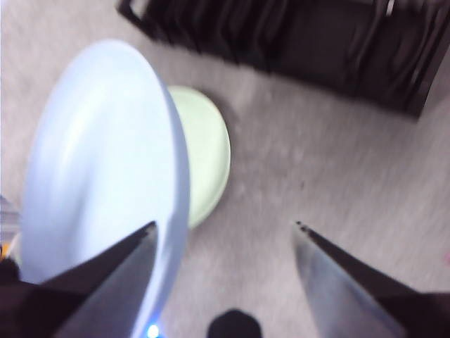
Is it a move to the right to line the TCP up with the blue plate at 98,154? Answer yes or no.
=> no
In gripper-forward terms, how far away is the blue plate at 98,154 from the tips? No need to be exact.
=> 13 centimeters
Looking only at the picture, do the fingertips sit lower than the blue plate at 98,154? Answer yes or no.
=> yes
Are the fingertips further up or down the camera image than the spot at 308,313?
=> up
